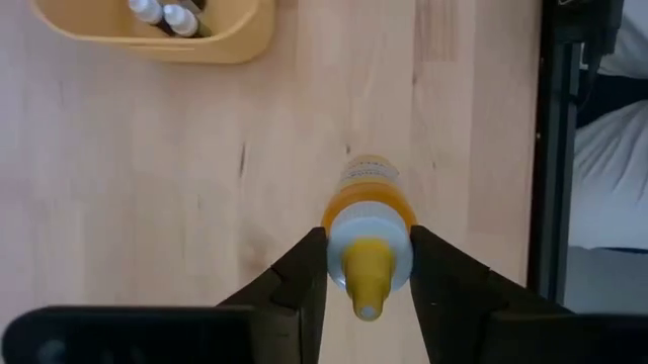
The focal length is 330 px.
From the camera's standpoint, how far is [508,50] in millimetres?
268

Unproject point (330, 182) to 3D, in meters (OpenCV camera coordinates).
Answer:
(0.003, -0.002, 0.277)

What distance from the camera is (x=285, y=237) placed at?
28.0cm

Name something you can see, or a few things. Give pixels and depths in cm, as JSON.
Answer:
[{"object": "yellow food coloring bottle", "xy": [367, 216], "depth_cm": 9.6}]

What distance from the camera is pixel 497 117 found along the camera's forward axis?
10.62 inches

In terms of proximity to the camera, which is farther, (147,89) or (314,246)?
(147,89)

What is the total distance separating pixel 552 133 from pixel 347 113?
166 millimetres

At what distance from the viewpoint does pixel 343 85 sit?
27.4 centimetres

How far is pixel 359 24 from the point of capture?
271mm

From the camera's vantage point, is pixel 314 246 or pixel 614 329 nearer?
pixel 614 329

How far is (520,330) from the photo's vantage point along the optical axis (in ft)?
0.138

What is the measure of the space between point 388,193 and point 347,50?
19.7 cm

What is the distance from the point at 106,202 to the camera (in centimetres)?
28.6

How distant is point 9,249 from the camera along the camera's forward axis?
291 millimetres

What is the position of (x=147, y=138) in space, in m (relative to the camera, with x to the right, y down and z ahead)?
(-0.156, -0.041, 0.283)

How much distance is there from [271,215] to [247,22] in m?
0.149

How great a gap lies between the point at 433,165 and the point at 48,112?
1.110 feet

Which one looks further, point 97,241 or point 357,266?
point 97,241
